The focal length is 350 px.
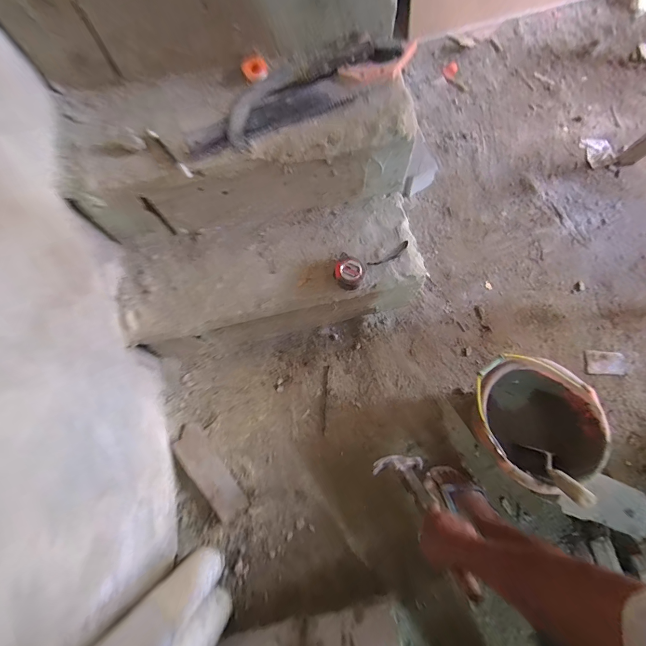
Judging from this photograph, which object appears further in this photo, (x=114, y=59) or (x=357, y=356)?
(x=357, y=356)

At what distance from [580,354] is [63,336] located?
4.229 ft

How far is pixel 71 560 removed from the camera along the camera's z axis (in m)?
0.543

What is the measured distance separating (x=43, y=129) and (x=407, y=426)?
109.0 centimetres

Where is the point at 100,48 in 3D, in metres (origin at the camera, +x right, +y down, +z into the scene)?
(-0.447, -0.551, 0.696)

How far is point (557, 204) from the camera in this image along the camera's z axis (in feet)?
3.882

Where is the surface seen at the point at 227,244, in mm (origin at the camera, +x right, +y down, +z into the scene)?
(-252, -207, 913)

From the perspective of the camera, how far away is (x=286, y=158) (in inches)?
28.93

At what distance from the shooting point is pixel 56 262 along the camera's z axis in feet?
2.093

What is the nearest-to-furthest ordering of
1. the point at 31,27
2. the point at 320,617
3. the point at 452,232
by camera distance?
the point at 31,27 < the point at 320,617 < the point at 452,232

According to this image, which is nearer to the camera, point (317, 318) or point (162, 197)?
point (162, 197)

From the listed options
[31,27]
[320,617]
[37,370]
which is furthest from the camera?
[320,617]

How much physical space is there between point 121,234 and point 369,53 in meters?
0.698

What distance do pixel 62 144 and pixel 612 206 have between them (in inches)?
62.56

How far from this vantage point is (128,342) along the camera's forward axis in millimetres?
824

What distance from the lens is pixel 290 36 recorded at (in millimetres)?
738

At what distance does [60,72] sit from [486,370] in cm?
114.2

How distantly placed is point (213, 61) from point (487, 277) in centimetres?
94.9

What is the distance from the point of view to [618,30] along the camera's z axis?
147.5 centimetres

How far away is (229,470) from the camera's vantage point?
938 mm

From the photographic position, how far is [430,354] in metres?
1.042

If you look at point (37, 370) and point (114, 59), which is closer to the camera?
point (37, 370)

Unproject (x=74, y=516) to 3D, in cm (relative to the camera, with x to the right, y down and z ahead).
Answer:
(-40.7, 31.7, 56.8)
